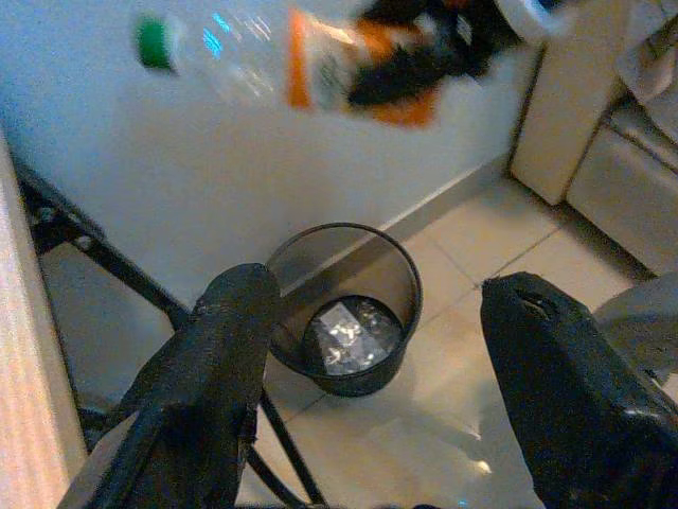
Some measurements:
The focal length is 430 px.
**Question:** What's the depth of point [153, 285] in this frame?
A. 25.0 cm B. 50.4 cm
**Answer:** B.

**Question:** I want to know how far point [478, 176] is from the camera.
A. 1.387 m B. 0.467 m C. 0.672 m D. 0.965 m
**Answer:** D.

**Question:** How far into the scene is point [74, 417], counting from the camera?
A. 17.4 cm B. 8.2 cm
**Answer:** A.

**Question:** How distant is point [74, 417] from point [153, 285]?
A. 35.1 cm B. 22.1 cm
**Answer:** A.

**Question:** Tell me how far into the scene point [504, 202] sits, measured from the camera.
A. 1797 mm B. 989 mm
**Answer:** B.

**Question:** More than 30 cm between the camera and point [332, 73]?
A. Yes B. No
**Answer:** B.

